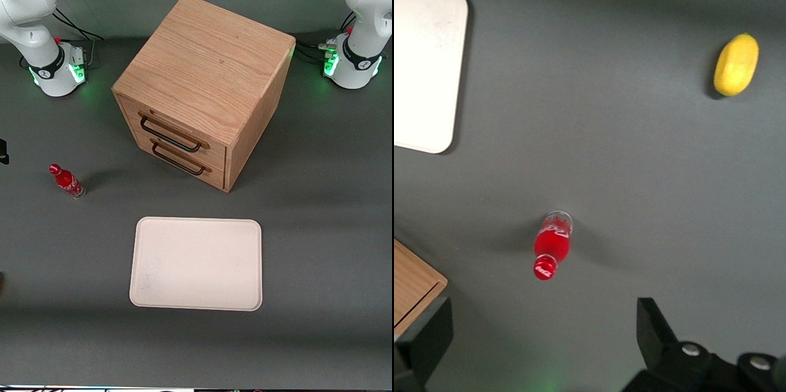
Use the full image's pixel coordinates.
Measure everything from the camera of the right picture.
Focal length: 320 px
the yellow lemon at column 736, row 64 - width = 5.6 centimetres
farther object (the yellow lemon at column 736, row 64 | the cabinet at column 402, row 282) = the cabinet
